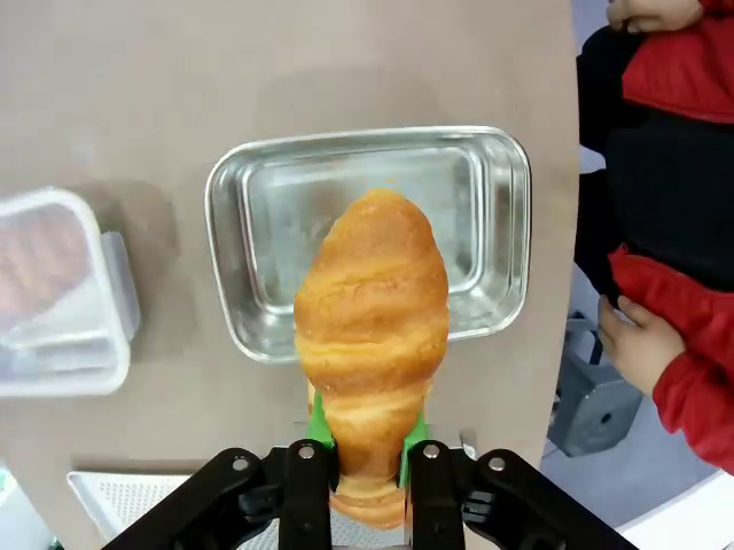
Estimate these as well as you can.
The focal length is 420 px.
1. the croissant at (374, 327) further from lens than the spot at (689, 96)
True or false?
False
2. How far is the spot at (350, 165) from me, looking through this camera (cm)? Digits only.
26.4
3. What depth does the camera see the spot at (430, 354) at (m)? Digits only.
0.114
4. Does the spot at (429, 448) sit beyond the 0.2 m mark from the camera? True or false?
False
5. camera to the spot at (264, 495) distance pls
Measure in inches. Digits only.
3.6
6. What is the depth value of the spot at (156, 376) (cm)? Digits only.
29.7
